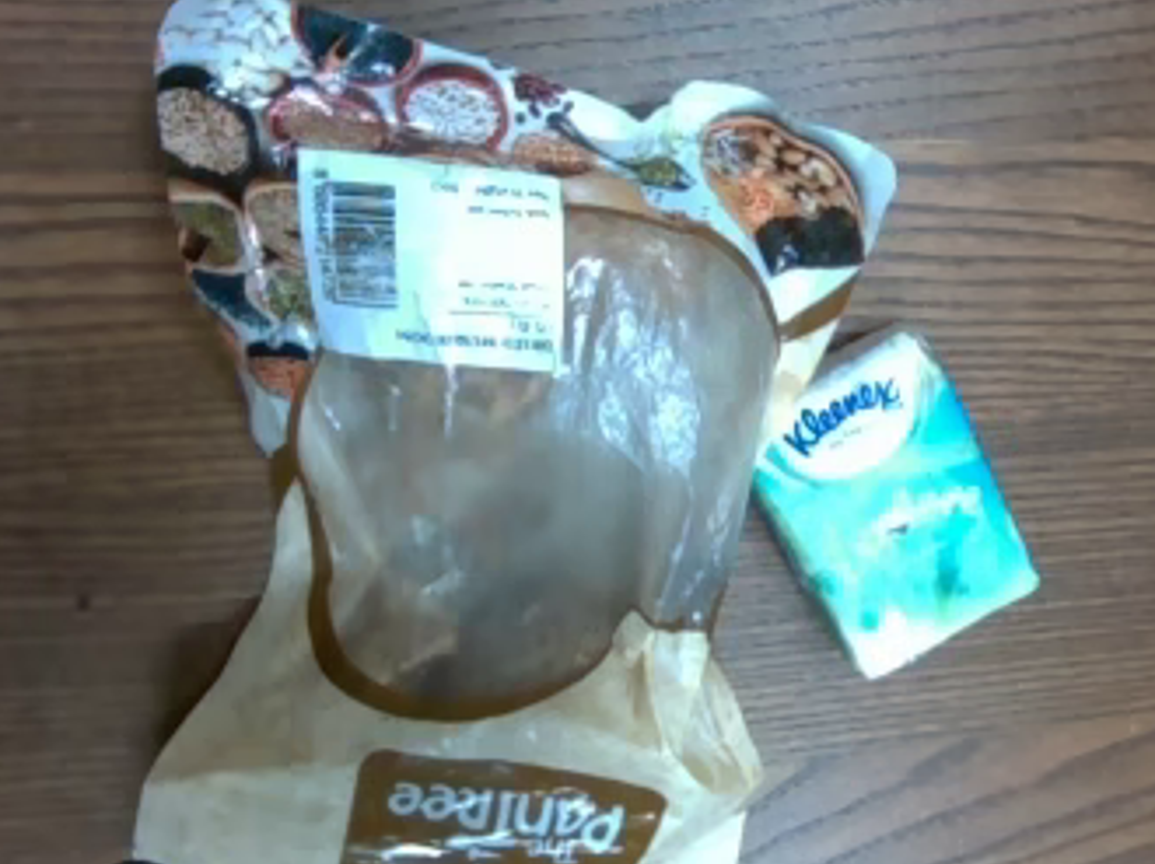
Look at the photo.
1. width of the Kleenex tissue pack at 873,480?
0.054 meters
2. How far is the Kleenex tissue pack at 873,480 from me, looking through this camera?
0.273 meters
